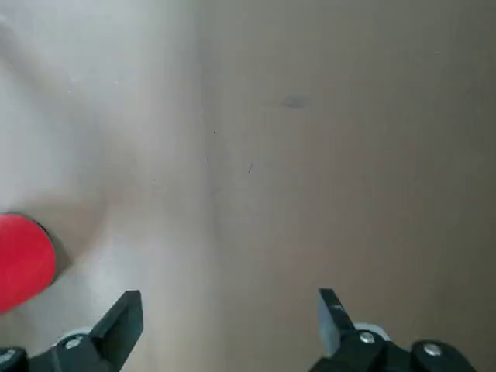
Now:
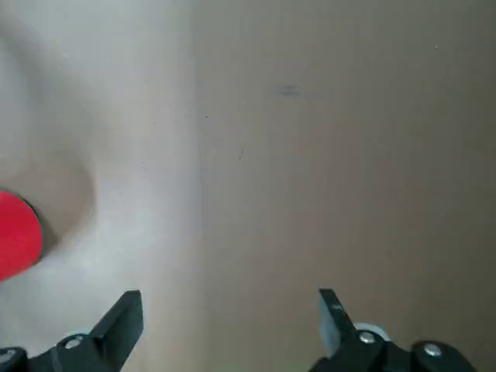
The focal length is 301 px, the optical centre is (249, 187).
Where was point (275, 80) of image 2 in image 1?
[281, 93]
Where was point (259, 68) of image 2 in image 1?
[264, 82]
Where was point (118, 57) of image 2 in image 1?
[125, 78]
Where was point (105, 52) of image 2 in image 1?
[112, 74]
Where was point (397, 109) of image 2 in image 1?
[403, 115]
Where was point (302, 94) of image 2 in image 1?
[308, 106]
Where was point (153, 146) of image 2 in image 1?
[163, 163]
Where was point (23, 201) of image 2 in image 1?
[36, 223]
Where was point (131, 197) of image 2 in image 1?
[142, 214]
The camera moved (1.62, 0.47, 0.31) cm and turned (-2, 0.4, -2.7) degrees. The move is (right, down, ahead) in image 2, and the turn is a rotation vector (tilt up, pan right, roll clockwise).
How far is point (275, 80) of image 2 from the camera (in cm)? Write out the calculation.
Same point in image 1: (281, 93)
Lens distortion: small
Corrected for the turn = (281, 93) rotated by (2, -0.4, 2.7) degrees = (284, 83)
Parallax in x = 284 - 275 = 9 px, too small to triangulate
Depth by eye ~ 55.9 cm
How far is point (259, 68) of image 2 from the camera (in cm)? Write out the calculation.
Same point in image 1: (264, 82)
Lens distortion: small
Corrected for the turn = (264, 82) rotated by (2, -0.4, 2.7) degrees = (267, 71)
Parallax in x = 267 - 259 = 8 px, too small to triangulate
Depth by eye ~ 55.7 cm
